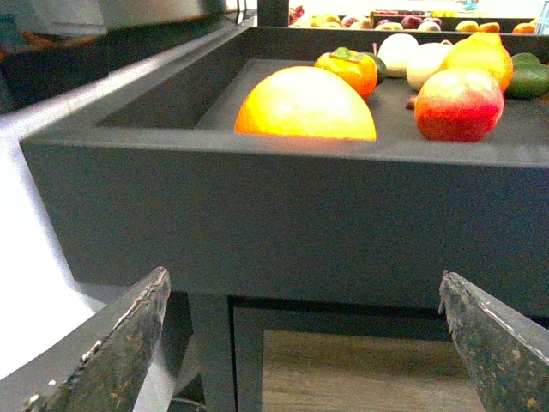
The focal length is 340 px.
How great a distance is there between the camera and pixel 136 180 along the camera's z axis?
0.531 ft

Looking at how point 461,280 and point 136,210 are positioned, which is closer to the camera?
point 461,280

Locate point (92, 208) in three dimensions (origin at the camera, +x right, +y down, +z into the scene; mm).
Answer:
(-92, -1, 171)

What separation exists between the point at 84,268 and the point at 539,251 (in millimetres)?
237

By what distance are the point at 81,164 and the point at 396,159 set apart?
14.5 centimetres

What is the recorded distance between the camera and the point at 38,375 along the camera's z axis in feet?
0.199

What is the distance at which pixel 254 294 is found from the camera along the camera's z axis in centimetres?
19.2

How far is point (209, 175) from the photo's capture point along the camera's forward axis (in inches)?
6.23

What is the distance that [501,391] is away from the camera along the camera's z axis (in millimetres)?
77

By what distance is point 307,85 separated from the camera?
0.679 feet

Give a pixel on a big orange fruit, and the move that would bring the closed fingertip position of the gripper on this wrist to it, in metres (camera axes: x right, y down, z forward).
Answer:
[304,103], offset (0.009, -0.083, 0.098)

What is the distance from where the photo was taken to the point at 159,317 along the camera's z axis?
0.094 meters

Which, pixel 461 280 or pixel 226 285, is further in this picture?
pixel 226 285

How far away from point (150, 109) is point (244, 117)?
7.2 centimetres

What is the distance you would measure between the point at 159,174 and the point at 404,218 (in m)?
0.117

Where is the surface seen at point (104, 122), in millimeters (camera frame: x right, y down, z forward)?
(-94, -48, 188)

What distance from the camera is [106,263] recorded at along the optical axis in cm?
18.8

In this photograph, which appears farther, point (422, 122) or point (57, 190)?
point (422, 122)
